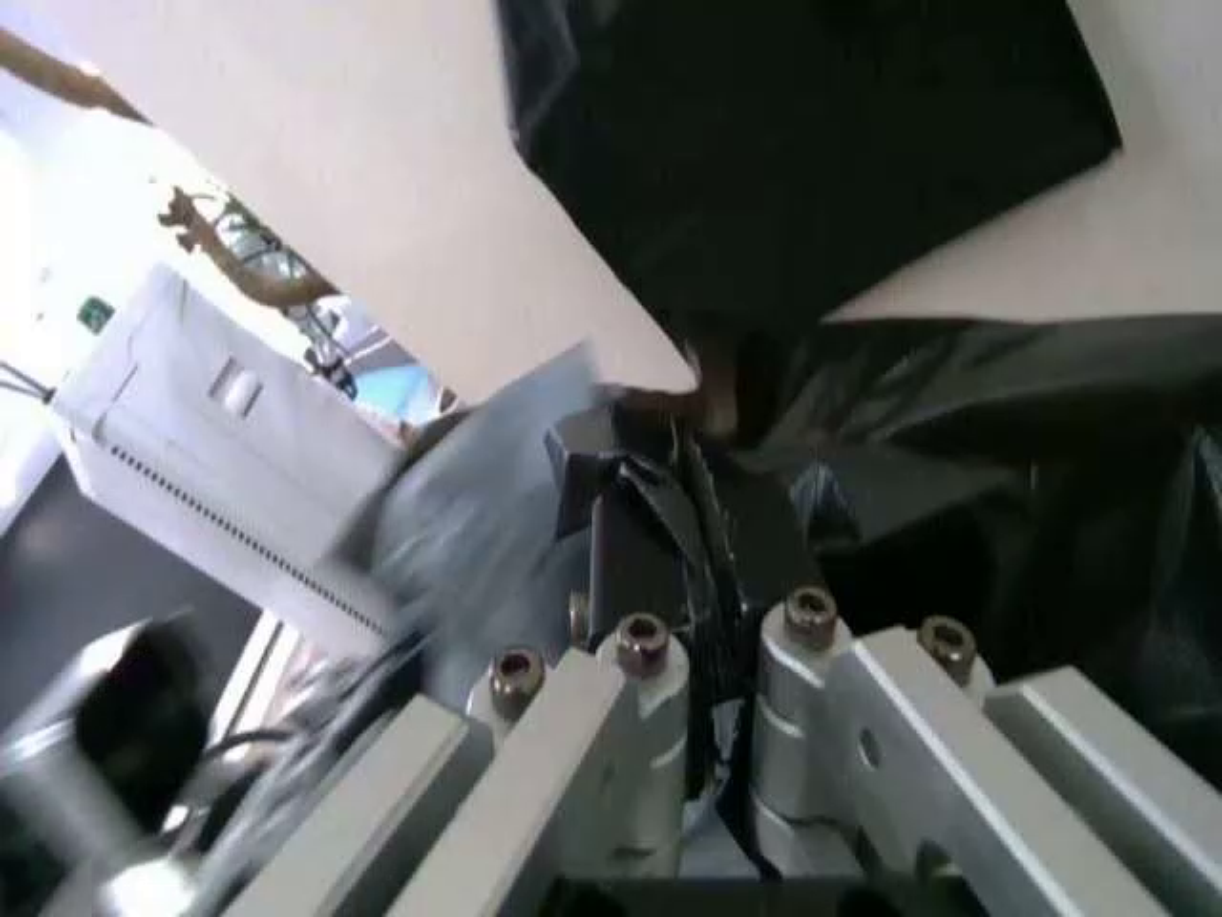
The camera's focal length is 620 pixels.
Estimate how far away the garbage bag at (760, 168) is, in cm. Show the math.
Actual span ~ 35.6 cm
Edges: (531, 168), (1085, 168)
Span in the image = 1085 - 531 = 554 px
Depth = focal length * actual span / span in the image = 620 * 35.6 / 554 = 39.8 cm
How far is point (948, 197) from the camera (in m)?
0.366
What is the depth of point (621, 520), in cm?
11.9
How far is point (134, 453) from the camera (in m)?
1.128
